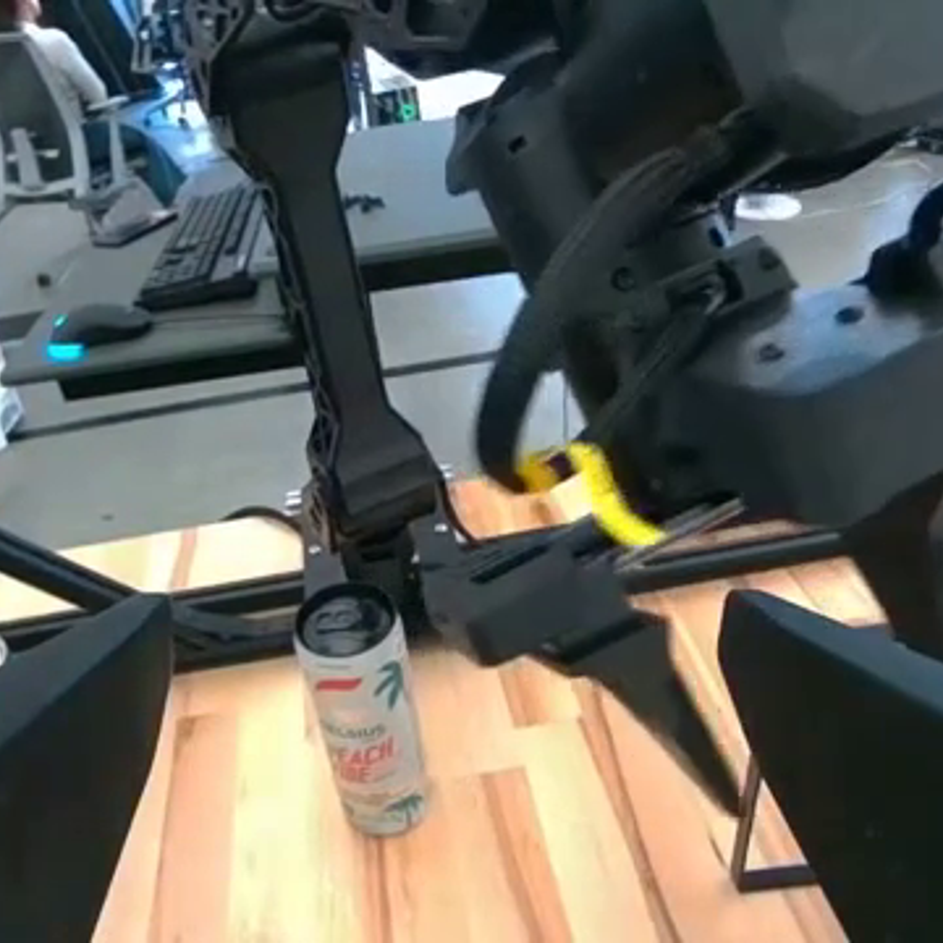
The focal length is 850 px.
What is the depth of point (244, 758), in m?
0.57
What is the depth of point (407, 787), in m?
0.48
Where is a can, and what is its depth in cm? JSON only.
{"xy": [349, 632], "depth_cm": 43.1}
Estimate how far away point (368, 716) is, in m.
0.44
